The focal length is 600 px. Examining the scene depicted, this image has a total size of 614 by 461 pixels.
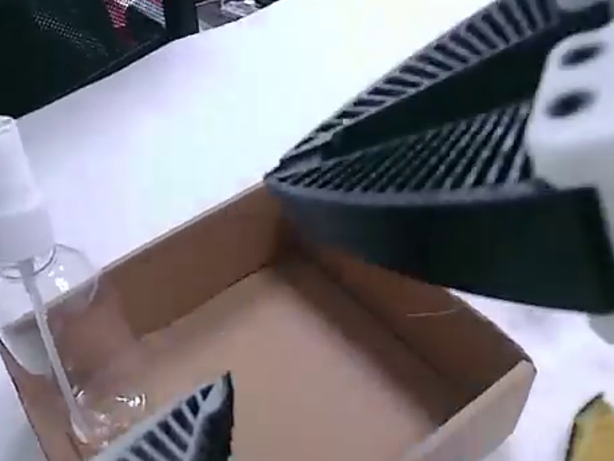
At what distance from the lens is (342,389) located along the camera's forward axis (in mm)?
262

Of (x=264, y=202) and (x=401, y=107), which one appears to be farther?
(x=264, y=202)

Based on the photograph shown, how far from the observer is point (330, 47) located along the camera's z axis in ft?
1.535

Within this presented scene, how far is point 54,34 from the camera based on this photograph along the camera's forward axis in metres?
0.546

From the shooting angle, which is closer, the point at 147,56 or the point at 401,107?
the point at 401,107

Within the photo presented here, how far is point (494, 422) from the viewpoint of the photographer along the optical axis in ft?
0.718

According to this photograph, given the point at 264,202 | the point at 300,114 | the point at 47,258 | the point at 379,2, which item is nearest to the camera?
the point at 47,258

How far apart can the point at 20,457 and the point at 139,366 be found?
0.201ft

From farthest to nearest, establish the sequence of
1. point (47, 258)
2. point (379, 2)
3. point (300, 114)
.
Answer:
point (379, 2), point (300, 114), point (47, 258)

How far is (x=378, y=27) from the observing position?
1.583ft

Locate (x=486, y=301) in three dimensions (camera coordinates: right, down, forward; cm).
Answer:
(8.7, 3.4, 29.5)

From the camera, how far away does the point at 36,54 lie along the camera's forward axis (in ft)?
1.786

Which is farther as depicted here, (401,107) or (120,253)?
(120,253)

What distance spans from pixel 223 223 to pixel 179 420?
19.1 centimetres

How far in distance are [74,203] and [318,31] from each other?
0.239m

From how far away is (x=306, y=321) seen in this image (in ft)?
0.956

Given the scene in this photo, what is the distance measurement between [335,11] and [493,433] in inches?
15.01

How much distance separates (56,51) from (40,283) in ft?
1.414

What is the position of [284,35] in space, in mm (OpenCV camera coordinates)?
(-18, -154, 487)

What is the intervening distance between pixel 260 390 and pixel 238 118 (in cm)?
21.2

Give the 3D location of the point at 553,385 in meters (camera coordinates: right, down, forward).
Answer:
(0.106, 0.067, 0.262)

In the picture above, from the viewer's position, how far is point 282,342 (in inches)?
11.16

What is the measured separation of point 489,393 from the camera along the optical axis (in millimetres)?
205
